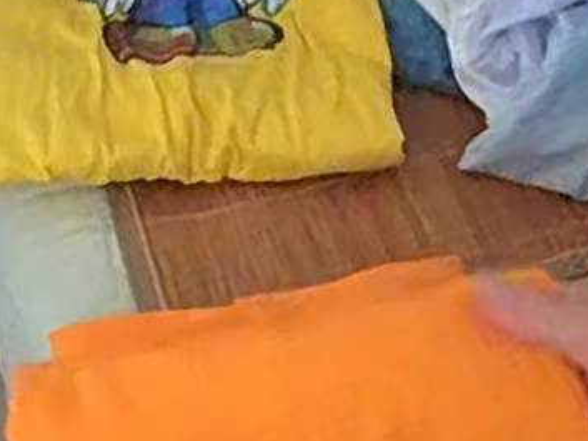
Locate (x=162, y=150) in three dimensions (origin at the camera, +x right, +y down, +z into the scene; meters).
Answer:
(-0.063, -0.033, 0.537)

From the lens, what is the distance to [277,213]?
1.860 feet

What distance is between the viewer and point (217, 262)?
1.799ft

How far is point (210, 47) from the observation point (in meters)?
0.579

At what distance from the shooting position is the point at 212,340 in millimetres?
408

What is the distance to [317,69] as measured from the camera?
1.881ft

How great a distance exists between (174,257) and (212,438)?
157 millimetres

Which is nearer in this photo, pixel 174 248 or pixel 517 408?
pixel 517 408

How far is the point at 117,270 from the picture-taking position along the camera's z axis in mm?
541

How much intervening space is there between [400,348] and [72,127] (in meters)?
0.211

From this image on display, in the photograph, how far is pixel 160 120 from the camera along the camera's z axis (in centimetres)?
54.2

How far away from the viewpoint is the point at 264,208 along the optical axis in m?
0.567

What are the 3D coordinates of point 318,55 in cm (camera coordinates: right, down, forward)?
(1.2, -8.3, 57.7)

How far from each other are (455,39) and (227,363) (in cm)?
22.7

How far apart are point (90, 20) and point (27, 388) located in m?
0.234

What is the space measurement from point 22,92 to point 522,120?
23.7 centimetres

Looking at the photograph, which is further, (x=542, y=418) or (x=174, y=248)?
(x=174, y=248)

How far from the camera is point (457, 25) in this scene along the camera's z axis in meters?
0.554

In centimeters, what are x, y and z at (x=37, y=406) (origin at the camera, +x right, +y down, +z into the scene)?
(-9.0, 6.6, 39.4)

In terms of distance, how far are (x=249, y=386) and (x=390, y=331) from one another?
0.054m

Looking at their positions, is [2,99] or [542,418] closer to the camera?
[542,418]
